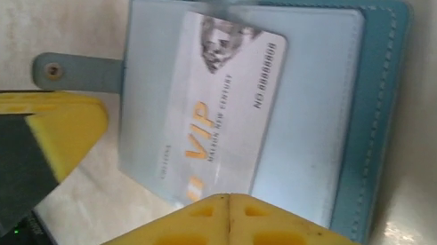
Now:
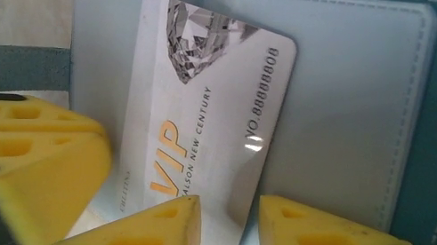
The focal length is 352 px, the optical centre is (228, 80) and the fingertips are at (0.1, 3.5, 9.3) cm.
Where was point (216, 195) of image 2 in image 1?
[233, 152]
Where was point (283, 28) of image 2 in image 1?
[278, 31]
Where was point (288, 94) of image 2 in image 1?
[283, 74]
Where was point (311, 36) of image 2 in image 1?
[296, 34]
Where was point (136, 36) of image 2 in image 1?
[178, 43]
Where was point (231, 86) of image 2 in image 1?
[245, 72]
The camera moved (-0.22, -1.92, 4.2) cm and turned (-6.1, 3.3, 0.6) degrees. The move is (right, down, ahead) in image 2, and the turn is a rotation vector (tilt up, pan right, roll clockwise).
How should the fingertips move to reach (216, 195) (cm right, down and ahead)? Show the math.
In image 1: (233, 152)
Lens distortion: small
Without the rotation = (233, 152) rotated by (6.1, -3.3, -0.6) degrees = (213, 114)
Shift in y = 114 − 195 = -81 px
Pixels from centre = 114 − 80 = 34 px
Depth = (focal length × move down − pixels from centre × move ahead) ÷ shift = (352 × (-1.92) − 34 × 4.2) ÷ (-81) = (-675.84 − 142.8) ÷ (-81) = -818.64 ÷ (-81) = 10.1 cm
Right of the camera = (x − centre x) × depth ÷ focal length = (216 − 228) × 10.1 ÷ 352 = -0.3 cm
Down from the camera = (y − centre y) × depth ÷ focal length = (195 − 80) × 10.1 ÷ 352 = 3.3 cm
Offset = (right, down, depth) − fingertips = (-0.3, 3.3, 10.1) − (0.1, 3.5, 9.3) = (-0.4, -0.2, 0.8) cm
Between the fingers? maybe
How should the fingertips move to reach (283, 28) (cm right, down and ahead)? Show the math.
In image 1: (278, 31)
Lens distortion: small
Without the rotation = (278, 31) rotated by (6.1, -3.3, -0.6) degrees = (258, -8)
Shift in y = -8 − 28 = -36 px
Pixels from centre = -8 − 80 = -88 px
Depth = (focal length × move down − pixels from centre × move ahead) ÷ shift = (352 × (-1.92) − (-88) × 4.2) ÷ (-36) = (-675.84 − (-369.6)) ÷ (-36) = -306.24 ÷ (-36) = 8.5 cm
Right of the camera = (x − centre x) × depth ÷ focal length = (283 − 228) × 8.5 ÷ 352 = 1.3 cm
Down from the camera = (y − centre y) × depth ÷ focal length = (28 − 80) × 8.5 ÷ 352 = -1.3 cm
Offset = (right, down, depth) − fingertips = (1.3, -1.3, 8.5) − (0.1, 3.5, 9.3) = (1.2, -4.8, -0.8) cm
Between the fingers? no
